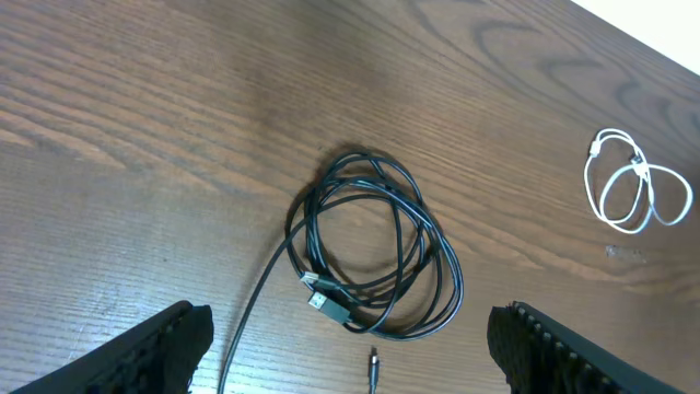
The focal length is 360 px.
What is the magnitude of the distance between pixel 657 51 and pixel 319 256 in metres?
0.58

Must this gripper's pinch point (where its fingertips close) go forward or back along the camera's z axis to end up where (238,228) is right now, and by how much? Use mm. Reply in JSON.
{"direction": "forward", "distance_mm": 212}

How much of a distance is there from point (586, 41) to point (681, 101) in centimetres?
20.8

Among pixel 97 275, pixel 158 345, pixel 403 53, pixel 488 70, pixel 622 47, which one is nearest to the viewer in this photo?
pixel 158 345

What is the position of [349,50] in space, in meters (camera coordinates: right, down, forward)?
(-0.003, -0.145, 0.350)

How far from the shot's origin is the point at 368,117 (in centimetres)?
35.3

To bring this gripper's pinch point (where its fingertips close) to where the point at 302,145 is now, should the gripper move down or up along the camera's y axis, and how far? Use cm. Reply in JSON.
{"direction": "up", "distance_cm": 8.2}

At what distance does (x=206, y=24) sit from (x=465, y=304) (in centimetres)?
37.2

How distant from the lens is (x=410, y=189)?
0.37 metres

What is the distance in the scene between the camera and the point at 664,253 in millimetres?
502

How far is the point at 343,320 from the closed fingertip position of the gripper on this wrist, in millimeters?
237

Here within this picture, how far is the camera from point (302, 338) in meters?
0.32

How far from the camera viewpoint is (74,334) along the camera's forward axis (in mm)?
264

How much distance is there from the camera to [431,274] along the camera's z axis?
0.37 m

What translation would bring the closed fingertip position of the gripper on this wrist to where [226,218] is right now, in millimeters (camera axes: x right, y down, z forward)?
(-107, -16, 209)

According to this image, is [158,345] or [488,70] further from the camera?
[488,70]

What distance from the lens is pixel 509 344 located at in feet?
0.30

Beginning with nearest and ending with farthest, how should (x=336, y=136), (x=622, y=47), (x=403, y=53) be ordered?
1. (x=336, y=136)
2. (x=403, y=53)
3. (x=622, y=47)

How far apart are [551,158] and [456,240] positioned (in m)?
0.17

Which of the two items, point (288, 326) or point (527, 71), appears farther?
point (527, 71)

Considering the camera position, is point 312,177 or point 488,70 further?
point 488,70

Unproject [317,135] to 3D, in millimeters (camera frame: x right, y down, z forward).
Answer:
(-33, -59, 335)

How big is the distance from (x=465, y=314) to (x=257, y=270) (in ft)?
0.74

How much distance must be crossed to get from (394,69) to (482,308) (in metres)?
0.27

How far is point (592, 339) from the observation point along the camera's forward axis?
447 millimetres

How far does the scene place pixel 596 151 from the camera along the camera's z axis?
461 millimetres

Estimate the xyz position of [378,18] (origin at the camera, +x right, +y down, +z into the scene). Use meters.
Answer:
(0.027, -0.184, 0.362)
